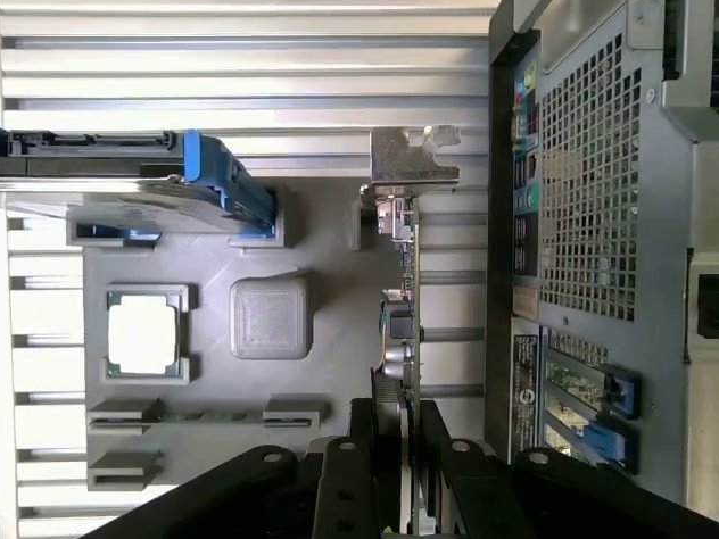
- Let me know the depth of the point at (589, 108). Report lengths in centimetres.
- 19.6 cm
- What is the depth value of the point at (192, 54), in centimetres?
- 30.3 cm
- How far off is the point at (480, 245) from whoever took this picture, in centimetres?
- 30.7 cm
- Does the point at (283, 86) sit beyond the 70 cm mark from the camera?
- no
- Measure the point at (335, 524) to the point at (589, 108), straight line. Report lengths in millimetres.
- 197 mm
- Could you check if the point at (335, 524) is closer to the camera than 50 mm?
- no
